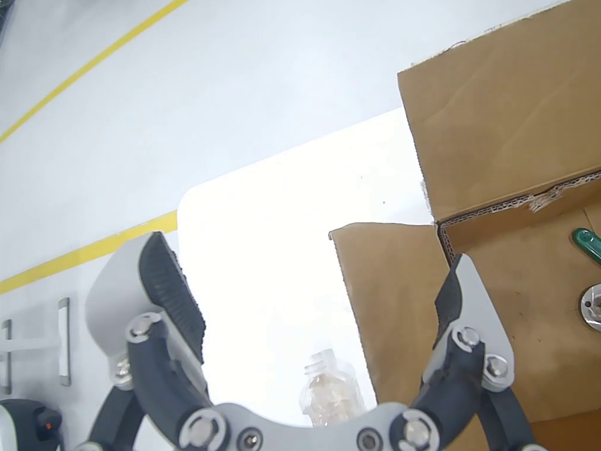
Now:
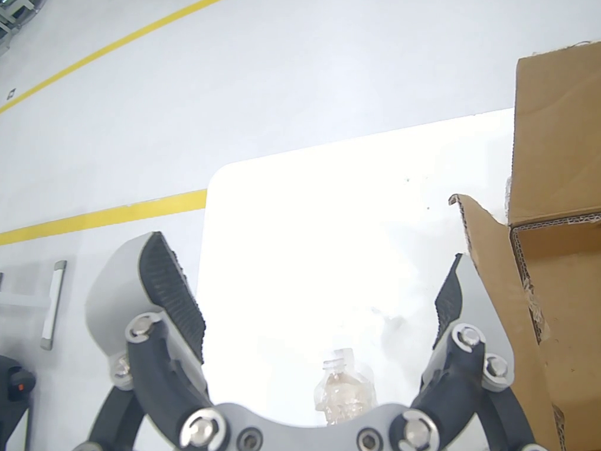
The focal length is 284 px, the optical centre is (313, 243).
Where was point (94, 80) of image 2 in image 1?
[62, 114]
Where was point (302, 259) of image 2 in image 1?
[274, 271]
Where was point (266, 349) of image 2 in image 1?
[254, 360]
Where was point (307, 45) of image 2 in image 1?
[264, 44]
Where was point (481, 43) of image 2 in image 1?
[435, 12]
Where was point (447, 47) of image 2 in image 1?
[402, 22]
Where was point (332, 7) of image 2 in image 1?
[282, 1]
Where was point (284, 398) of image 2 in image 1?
[277, 404]
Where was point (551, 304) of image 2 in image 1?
[510, 279]
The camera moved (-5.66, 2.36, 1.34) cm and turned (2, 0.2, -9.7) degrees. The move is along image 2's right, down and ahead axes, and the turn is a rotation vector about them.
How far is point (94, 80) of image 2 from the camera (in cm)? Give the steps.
Same point in image 1: (62, 114)
Lens distortion: too large to triangulate
Depth: about 194.4 cm
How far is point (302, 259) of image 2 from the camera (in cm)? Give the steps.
Same point in image 1: (274, 271)
Lens distortion: small
Corrected for the turn = (274, 271) rotated by (-2, -0.2, 9.7) degrees = (268, 274)
Shift in x = 268 - 302 = -34 px
Pixels from centre = 268 - 313 = -45 px
Depth = (focal length * move right - pixels from centre * move ahead) / shift = (284 * (-5.66) - (-45) * 1.34) / (-34) = (-1607.44 - (-60.3)) / (-34) = -1547.14 / (-34) = 45.5 cm
